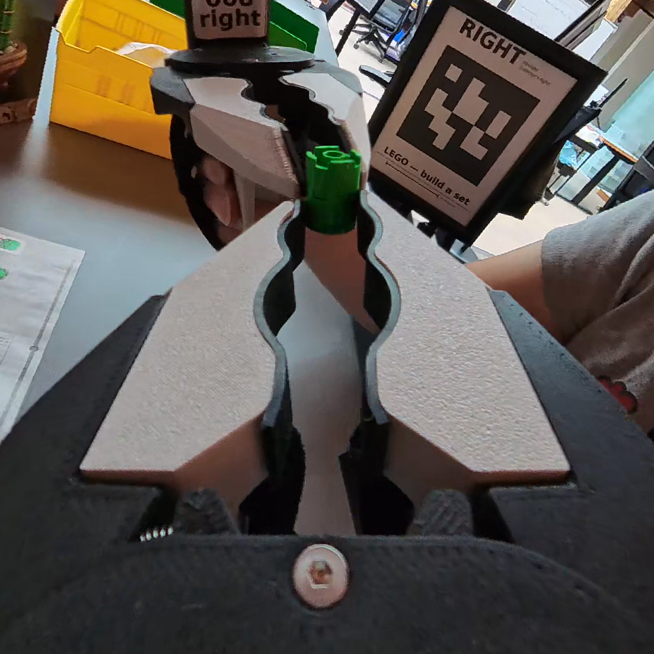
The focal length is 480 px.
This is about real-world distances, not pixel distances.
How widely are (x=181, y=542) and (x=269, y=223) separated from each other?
0.076m

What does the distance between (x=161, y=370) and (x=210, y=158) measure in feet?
0.546

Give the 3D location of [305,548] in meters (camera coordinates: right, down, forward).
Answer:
(-0.002, 0.023, 0.058)

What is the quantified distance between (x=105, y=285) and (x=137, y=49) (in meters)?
0.330

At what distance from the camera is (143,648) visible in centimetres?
5.2

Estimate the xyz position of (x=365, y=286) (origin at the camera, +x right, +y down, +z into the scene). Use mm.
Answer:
(9, -11, 113)

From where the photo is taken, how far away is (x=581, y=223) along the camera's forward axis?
1.308ft

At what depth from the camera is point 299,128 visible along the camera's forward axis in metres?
0.195

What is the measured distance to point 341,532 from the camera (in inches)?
14.13

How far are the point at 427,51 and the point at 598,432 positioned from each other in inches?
27.38

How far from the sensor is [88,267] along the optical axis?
0.385 m

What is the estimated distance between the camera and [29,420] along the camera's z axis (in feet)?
0.247

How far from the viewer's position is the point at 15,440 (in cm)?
7.3

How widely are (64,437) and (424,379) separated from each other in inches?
2.12

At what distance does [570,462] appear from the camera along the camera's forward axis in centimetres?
6.8

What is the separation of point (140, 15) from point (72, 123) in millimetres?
210

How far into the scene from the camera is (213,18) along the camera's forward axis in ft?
0.738

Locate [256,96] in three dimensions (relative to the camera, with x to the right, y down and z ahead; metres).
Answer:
(-0.034, -0.112, 0.215)
